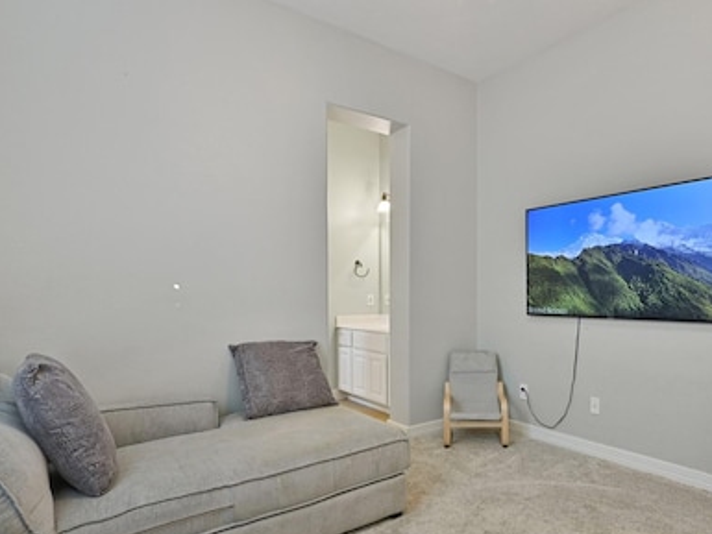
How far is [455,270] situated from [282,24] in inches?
86.4

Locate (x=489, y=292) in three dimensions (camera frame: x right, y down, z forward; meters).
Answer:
(1.18, 0.23, 4.01)

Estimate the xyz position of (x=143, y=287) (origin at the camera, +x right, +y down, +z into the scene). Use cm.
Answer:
(-113, 12, 290)

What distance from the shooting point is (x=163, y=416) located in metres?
2.69

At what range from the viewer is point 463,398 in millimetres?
3655

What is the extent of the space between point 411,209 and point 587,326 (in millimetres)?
1624

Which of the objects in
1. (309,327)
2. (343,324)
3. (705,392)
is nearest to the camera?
(705,392)

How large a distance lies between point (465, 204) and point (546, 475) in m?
2.30

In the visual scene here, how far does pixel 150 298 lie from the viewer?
9.56 feet

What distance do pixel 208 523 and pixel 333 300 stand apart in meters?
3.46

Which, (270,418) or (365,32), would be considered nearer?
(270,418)

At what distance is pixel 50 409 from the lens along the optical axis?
1.93 meters

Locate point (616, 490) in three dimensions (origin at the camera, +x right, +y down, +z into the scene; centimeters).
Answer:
(152, 131, 250)

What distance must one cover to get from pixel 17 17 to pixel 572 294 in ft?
11.4

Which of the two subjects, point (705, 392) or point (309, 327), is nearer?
point (705, 392)

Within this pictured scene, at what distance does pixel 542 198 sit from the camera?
3.55 meters

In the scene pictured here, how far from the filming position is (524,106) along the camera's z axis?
3742 mm

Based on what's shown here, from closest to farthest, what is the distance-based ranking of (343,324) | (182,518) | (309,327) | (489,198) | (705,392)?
1. (182,518)
2. (705,392)
3. (309,327)
4. (489,198)
5. (343,324)

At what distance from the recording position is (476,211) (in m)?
4.16

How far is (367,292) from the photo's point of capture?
558 centimetres

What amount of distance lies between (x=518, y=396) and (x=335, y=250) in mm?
2571

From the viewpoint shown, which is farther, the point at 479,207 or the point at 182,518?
the point at 479,207

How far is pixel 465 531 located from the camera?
2220 mm
